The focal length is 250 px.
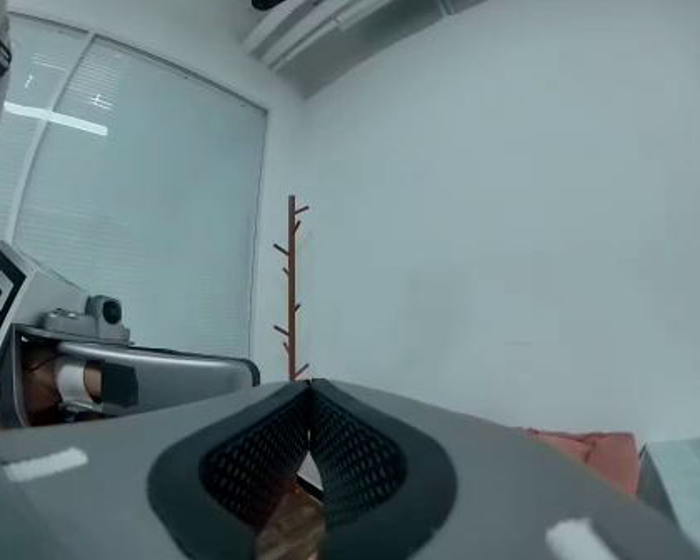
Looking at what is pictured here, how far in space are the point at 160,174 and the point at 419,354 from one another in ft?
4.63

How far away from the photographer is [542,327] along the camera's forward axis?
0.78 meters

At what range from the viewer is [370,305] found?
1206 millimetres

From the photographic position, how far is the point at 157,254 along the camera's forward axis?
921 mm

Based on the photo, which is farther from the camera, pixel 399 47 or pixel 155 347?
pixel 399 47

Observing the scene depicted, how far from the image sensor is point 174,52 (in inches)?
34.06

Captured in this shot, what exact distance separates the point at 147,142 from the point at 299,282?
112.3 cm

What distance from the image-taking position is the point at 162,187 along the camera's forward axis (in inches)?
36.40

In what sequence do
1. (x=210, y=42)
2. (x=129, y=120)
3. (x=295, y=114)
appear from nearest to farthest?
(x=129, y=120)
(x=210, y=42)
(x=295, y=114)

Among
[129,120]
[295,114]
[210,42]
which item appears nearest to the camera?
[129,120]

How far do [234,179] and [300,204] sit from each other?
0.46 metres

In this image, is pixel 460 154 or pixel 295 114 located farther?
pixel 295 114

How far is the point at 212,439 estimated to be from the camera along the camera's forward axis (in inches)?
2.44

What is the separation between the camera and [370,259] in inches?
48.15

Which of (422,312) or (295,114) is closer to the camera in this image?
(422,312)

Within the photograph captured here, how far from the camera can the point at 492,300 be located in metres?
0.89

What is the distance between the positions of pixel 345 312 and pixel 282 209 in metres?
0.74

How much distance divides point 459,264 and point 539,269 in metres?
0.29

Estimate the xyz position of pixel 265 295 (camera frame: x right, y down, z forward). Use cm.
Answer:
(-47.3, 9.3, 137.2)

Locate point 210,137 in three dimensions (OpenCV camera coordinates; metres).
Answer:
(-0.728, -0.762, 1.097)

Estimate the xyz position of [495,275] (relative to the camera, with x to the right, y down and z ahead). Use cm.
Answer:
(54.0, -1.0, 88.8)

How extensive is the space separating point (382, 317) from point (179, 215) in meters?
1.07

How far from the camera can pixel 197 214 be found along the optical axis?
1069 millimetres
